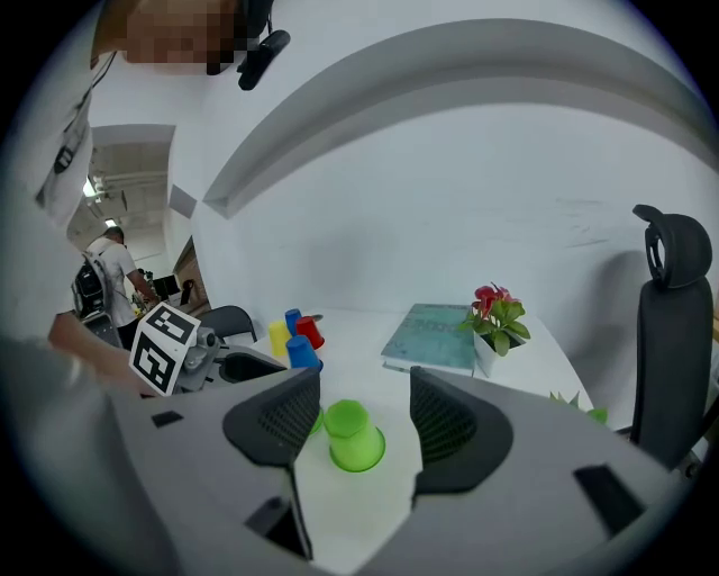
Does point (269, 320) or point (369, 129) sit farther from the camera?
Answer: Point (269, 320).
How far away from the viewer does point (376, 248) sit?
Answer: ~51.8 centimeters.
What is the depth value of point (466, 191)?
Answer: ~35.5 centimeters.
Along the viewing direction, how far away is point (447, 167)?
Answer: ~35.5 centimeters.
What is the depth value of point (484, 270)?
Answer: ~39.2 centimeters.
